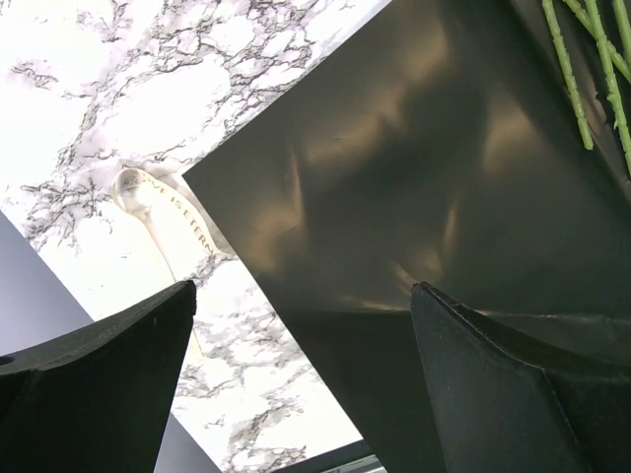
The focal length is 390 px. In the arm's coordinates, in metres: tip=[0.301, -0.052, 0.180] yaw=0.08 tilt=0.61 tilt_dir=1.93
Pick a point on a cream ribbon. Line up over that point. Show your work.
Cream ribbon: pixel (182, 201)
Going straight down, the gripper lands at: (347, 210)
Offset right in the image: about -0.144 m
Offset up in the image: about -0.002 m
Image right, in the arm's axes = (cos(yaw), sin(yaw)) = (cos(0.08), sin(0.08)) = (0.997, 0.080)
Image up, in the arm's axes = (-sin(yaw), cos(yaw)) = (-0.080, 0.997)
Move = offset right * image right + offset up * image up = -0.144 * (0.997, 0.080) + (-0.002) * (-0.080, 0.997) = (-0.143, -0.014) m
New position = tip + move = (0.301, -0.052) + (-0.143, -0.014) = (0.158, -0.066) m
Length of the move = sqrt((-0.143)^2 + (-0.014)^2) = 0.144 m
Already lined up (within 0.02 m)? 0.144 >= 0.02, so no
